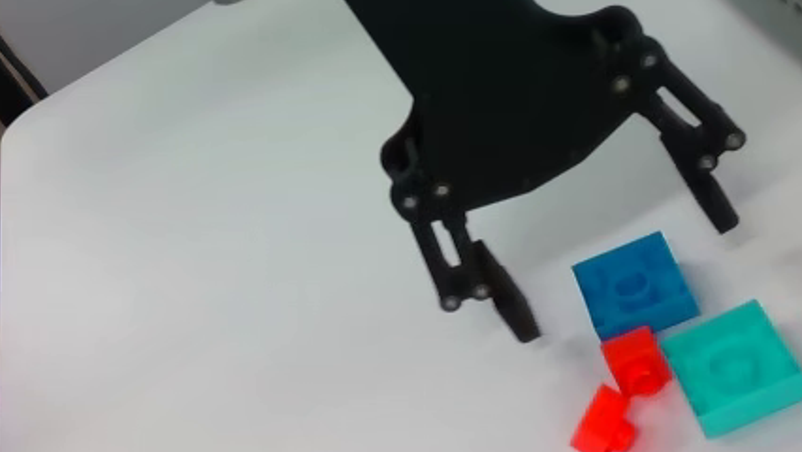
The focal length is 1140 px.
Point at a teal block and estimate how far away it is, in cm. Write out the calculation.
Position in the image: (735, 366)
Edges: (683, 392), (785, 346)
Apparent span = √((785 − 683)² + (392 − 346)²) = 112 px
Physical span ≈ 3.1 cm
Depth = focal length × physical span ÷ apparent span = 1140 × 3.1 ÷ 112 = 31.6 cm
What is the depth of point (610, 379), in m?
0.355
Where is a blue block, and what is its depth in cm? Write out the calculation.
Position in the image: (635, 289)
Edges: (587, 310), (680, 272)
Apparent span = √((680 − 587)² + (310 − 272)²) = 100 px
Physical span ≈ 3.1 cm
Depth = focal length × physical span ÷ apparent span = 1140 × 3.1 ÷ 100 = 35.3 cm
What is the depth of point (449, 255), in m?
0.424
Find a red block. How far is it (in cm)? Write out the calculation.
Position in the image: (639, 366)
Edges: (615, 374), (661, 353)
Apparent span = √((661 − 615)² + (374 − 353)²) = 51 px
Physical span ≈ 1.5 cm
Depth = focal length × physical span ÷ apparent span = 1140 × 1.5 ÷ 51 = 33.5 cm
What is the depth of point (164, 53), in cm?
71.0
